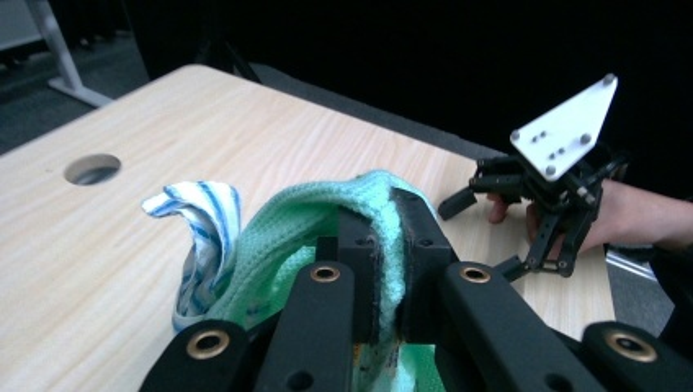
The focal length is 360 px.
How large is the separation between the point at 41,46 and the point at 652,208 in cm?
234.6

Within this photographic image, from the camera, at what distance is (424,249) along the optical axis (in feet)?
0.259

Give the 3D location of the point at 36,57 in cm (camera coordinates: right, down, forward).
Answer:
(-150.9, -67.4, 171.6)

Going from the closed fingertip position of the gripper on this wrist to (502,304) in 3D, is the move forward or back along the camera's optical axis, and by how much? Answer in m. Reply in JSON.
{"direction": "back", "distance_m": 0.051}

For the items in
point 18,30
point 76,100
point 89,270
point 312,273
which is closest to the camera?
point 312,273

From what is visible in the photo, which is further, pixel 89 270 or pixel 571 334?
pixel 571 334

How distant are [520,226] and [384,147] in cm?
18.3

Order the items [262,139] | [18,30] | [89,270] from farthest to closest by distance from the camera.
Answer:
[18,30]
[262,139]
[89,270]

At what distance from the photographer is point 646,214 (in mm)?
306

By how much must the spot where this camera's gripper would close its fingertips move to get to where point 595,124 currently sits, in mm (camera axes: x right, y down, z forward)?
(170, -59, 141)

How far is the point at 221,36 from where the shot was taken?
4.699 ft

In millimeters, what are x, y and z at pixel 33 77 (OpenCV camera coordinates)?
(-1432, -544, 1611)

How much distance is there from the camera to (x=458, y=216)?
15.08 inches

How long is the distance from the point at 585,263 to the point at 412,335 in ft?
1.188

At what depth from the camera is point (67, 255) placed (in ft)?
0.937

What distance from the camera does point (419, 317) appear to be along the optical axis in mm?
81

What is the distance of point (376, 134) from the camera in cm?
47.2

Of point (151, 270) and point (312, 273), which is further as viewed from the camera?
point (151, 270)

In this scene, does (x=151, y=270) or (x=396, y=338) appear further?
(x=151, y=270)

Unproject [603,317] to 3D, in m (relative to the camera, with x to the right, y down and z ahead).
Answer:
(0.232, 0.110, 0.318)

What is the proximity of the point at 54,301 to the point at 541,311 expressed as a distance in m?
0.392

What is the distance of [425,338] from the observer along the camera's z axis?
8.2 centimetres

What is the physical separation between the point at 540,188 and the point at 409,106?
1.106 metres

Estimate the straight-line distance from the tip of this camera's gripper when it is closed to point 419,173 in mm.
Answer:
324

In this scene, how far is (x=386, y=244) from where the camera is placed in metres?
0.088

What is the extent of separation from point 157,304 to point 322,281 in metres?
0.252

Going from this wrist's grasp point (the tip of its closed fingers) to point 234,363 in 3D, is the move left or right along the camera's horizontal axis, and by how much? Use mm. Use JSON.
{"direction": "left", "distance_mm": 26}
